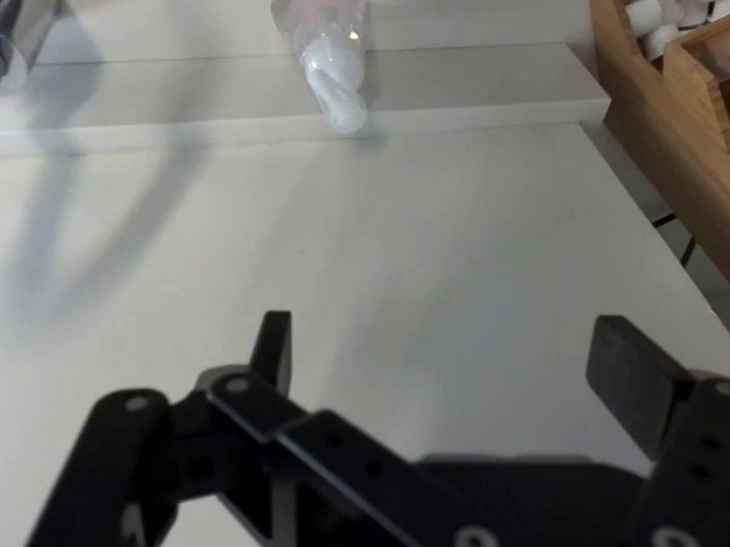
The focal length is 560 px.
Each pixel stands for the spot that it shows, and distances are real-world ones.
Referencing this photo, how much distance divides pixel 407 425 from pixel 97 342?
0.19 m

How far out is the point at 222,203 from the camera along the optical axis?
0.41m

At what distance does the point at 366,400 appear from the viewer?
30.4 cm

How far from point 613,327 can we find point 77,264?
1.104 feet

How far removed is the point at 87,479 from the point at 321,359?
0.24m

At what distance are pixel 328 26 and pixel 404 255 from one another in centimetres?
18.2

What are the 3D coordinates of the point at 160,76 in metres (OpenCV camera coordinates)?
(-0.181, -0.174, 0.484)

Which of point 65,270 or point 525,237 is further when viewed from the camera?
point 525,237

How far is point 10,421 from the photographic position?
0.29 metres

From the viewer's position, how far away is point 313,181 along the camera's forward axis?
1.423 ft

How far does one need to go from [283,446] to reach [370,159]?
0.39 m

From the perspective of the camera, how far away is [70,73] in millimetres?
478

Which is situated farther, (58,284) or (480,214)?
(480,214)

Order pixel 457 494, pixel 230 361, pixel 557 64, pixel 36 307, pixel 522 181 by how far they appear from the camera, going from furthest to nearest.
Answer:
pixel 557 64 > pixel 522 181 > pixel 36 307 > pixel 230 361 > pixel 457 494

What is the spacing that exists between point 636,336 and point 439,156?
33.6cm

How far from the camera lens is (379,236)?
0.40 m

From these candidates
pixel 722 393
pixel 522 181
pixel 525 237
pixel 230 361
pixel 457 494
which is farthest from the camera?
pixel 522 181

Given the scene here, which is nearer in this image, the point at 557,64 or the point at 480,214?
the point at 480,214

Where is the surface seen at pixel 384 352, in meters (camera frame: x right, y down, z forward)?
(0.011, 0.047, 0.327)

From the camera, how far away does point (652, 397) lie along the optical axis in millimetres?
134

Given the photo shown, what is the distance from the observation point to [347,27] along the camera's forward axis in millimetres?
416

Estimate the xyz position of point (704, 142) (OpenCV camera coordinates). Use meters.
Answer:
(0.243, -0.094, 0.415)

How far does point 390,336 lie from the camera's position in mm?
336
